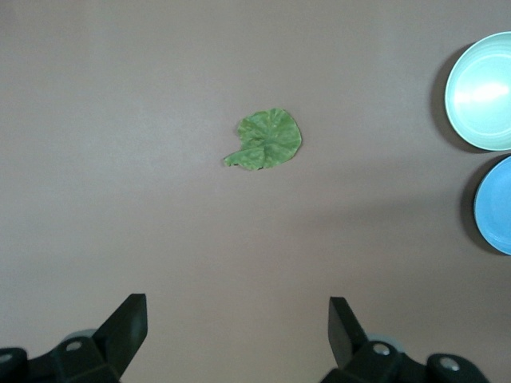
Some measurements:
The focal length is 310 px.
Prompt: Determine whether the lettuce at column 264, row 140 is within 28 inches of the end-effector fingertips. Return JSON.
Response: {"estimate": true}

